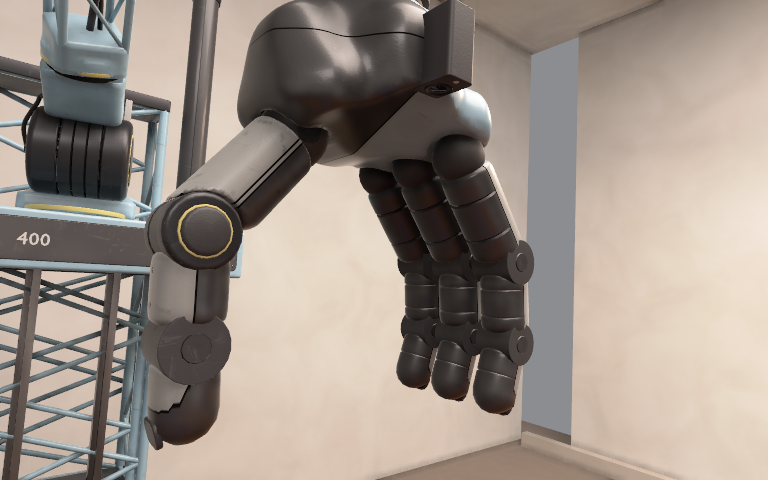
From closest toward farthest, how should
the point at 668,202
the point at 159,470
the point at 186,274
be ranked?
the point at 186,274
the point at 159,470
the point at 668,202

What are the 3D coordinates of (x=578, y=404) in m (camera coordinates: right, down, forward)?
(1.214, 1.027, 2.962)

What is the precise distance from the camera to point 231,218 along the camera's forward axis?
17.5 centimetres

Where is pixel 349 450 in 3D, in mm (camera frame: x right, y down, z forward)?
(-175, 1065, 2402)

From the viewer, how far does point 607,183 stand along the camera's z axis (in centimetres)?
295.3

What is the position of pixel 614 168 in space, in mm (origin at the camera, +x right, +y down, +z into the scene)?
(1422, -441, 2928)

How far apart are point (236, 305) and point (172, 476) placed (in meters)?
0.702

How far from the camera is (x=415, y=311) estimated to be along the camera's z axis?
286mm

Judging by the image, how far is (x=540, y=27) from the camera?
3.164 metres

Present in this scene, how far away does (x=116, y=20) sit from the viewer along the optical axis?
1.798 m

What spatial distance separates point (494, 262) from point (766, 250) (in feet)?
9.017

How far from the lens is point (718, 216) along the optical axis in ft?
8.131

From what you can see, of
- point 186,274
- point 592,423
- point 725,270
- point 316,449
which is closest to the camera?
point 186,274

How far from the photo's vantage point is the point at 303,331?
7.410ft

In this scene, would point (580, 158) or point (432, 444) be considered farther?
point (580, 158)

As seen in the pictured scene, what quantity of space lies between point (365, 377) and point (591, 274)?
5.140ft

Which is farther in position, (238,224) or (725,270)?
(725,270)

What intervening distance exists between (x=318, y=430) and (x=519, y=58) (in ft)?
9.302

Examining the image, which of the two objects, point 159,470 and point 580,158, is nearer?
point 159,470

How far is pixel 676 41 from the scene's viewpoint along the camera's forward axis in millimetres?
2720

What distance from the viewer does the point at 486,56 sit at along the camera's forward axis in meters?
3.206

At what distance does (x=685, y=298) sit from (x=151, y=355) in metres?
2.954

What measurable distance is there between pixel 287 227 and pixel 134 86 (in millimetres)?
836
